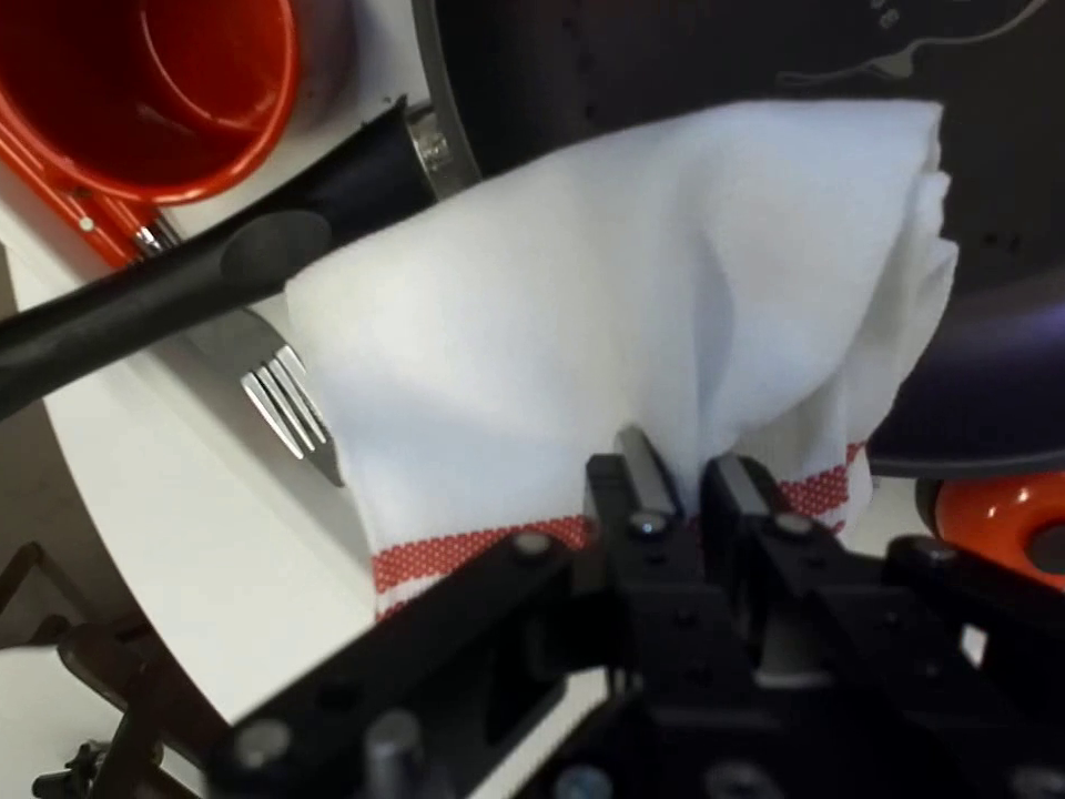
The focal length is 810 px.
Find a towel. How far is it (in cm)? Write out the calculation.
Location: (563, 323)
Edges: (319, 405), (951, 286)
Size in pixels = sqrt((951 - 319)^2 + (405 - 286)^2) = 643 px
True size: about 13.6 cm
Distance from the camera = focal length * true size / size in pixels = 810 * 13.6 / 643 = 17.1 cm
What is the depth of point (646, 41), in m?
0.270
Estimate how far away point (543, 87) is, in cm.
27.3
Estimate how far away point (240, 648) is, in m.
0.404
